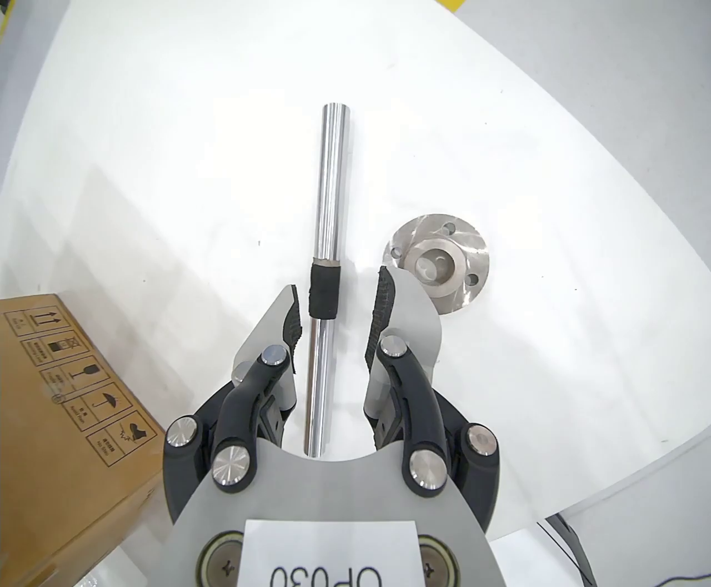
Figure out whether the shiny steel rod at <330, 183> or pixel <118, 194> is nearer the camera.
The shiny steel rod at <330, 183>
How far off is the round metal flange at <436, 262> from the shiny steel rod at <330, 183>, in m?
About 0.075 m
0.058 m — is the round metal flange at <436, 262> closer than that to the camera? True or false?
False
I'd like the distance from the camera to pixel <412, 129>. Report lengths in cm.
About 14.4 cm
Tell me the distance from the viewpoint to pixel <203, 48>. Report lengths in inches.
About 7.1 in
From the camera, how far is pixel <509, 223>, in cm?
About 13.6 cm
